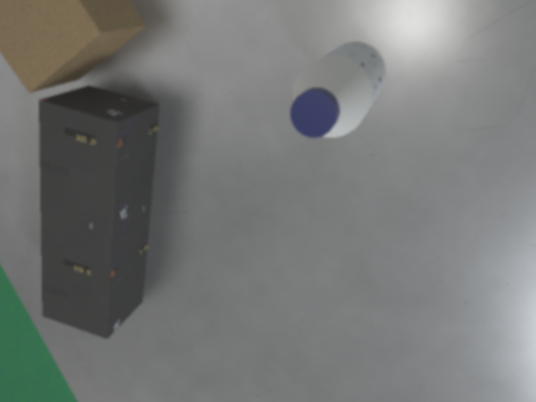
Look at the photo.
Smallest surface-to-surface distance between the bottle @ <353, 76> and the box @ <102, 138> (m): 0.174
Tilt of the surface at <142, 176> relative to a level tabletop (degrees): 90
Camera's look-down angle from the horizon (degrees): 63
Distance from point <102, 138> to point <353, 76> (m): 0.249
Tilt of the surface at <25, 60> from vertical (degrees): 90
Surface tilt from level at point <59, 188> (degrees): 0
